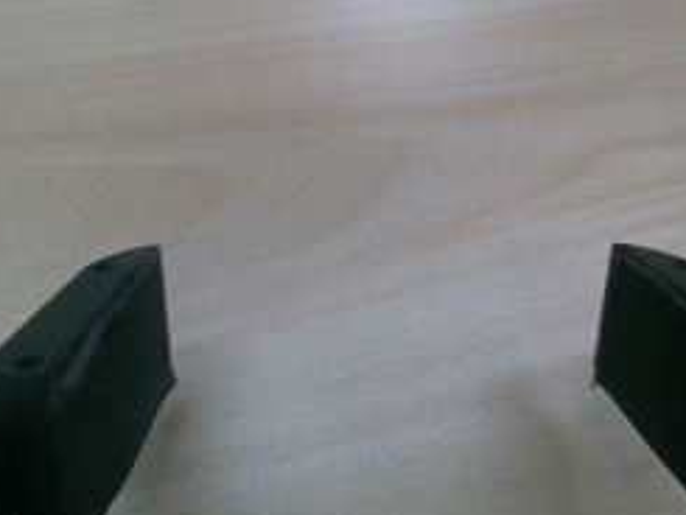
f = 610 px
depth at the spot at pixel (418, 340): 121 mm
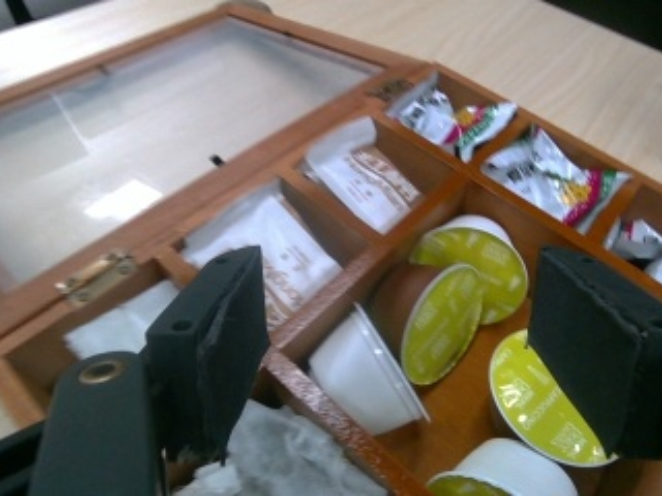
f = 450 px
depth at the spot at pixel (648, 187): 212 mm
